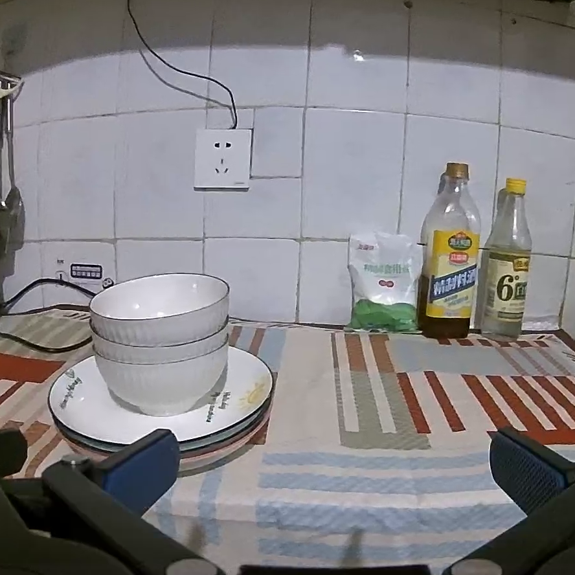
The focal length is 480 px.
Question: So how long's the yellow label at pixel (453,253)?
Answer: I'd guess 12.8 cm.

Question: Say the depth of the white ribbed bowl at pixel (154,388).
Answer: Somewhere near 35.7 cm.

